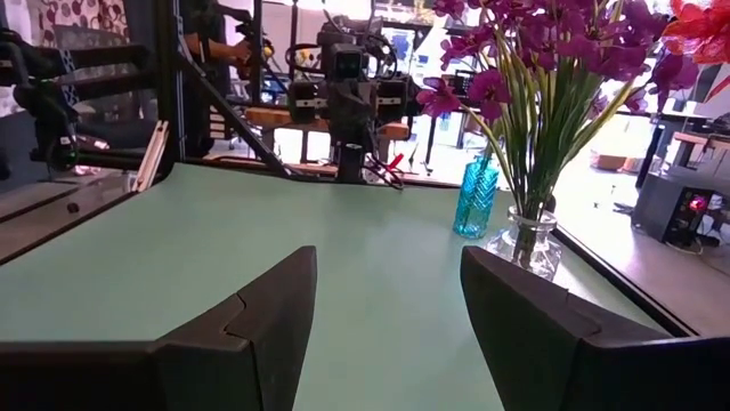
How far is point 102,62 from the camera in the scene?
70.0cm

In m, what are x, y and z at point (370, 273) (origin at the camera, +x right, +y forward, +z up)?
(0.008, 0.455, -0.088)

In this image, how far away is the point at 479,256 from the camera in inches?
3.86

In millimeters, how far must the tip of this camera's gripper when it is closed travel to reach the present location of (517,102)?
243

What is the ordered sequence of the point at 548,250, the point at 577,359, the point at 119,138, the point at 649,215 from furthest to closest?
the point at 649,215 > the point at 119,138 > the point at 548,250 > the point at 577,359

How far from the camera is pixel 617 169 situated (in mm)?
4260

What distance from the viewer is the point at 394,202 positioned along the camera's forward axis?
71.2 centimetres

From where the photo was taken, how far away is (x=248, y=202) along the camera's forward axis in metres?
0.633

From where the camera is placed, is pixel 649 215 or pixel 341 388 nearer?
pixel 341 388

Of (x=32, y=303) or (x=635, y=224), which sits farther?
(x=635, y=224)

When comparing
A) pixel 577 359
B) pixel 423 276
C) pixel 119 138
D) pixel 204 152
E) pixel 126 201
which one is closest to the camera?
pixel 577 359

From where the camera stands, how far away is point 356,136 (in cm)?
72.5

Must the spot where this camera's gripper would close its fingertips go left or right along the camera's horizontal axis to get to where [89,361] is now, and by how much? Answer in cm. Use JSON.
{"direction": "left", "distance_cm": 3.5}

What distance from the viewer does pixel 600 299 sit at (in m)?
0.450

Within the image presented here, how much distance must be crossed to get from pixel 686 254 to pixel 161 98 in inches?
136.52

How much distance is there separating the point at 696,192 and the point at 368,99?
134.52 inches

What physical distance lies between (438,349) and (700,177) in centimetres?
365.2

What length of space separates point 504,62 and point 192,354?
309 mm

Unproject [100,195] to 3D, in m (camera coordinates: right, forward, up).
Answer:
(-0.432, 0.606, 0.009)

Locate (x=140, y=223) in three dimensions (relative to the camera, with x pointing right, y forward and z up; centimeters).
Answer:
(-31.1, 51.5, -3.0)

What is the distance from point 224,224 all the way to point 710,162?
3952mm

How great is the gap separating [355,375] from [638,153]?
16.050 ft

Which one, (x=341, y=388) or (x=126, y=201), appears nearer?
(x=341, y=388)

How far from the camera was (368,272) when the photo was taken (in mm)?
458

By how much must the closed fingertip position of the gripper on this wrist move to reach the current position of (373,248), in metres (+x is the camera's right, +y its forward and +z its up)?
(0.003, 0.410, -0.047)

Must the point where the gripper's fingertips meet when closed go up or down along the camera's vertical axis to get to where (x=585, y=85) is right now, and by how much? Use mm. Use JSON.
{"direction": "up", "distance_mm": 106}

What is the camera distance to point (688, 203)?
2.860 meters
